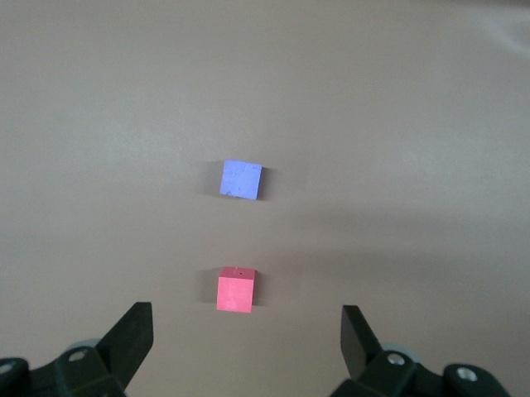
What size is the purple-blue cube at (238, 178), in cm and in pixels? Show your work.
Physical size ≈ 6.0 cm
Edge pixels: (223, 176), (259, 182)
Size in pixels = √((259 - 223)² + (182 - 176)²) = 36 px
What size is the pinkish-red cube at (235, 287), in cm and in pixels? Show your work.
Physical size ≈ 7.5 cm
Edge pixels: (233, 310), (237, 267)
Size in pixels = √((237 - 233)² + (310 - 267)²) = 43 px
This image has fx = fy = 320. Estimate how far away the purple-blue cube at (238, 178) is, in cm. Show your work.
Distance from the camera = focal length × physical size / size in pixels = 320 × 6.0 / 36 = 53.3 cm
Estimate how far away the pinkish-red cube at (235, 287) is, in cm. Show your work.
Distance from the camera = focal length × physical size / size in pixels = 320 × 7.5 / 43 = 55.8 cm
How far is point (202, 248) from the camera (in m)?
0.60
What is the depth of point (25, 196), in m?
0.58
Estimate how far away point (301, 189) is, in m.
0.59
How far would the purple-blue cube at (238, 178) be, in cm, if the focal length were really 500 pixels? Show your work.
Distance from the camera = focal length × physical size / size in pixels = 500 × 6.0 / 36 = 83.3 cm
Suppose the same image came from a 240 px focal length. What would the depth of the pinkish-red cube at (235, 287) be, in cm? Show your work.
Distance from the camera = focal length × physical size / size in pixels = 240 × 7.5 / 43 = 41.9 cm
